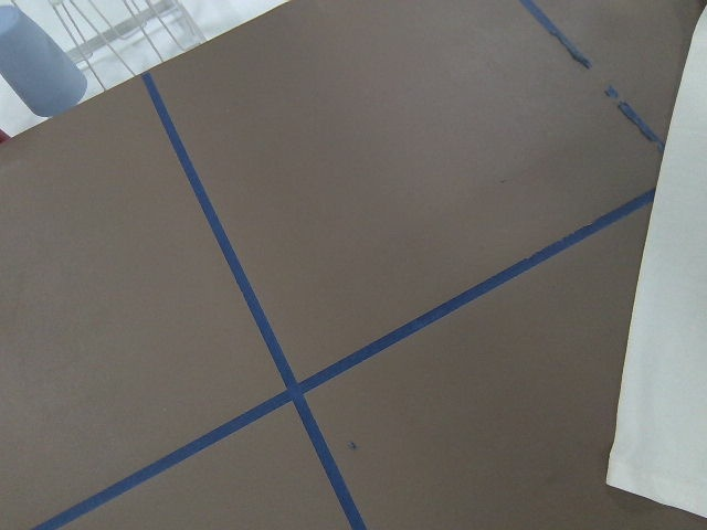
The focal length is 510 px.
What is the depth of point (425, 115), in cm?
51.7
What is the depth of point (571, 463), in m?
0.393
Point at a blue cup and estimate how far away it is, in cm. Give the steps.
Position in the image: (39, 61)
Opposite edges: (7, 83), (53, 41)
Size in the image = √((53 - 7)² + (83 - 41)²) = 62 px
Actual size ≈ 7.4 cm
Distance = focal length · actual size / size in the image = 510 · 7.4 / 62 = 60.9 cm
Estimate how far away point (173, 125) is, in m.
0.547
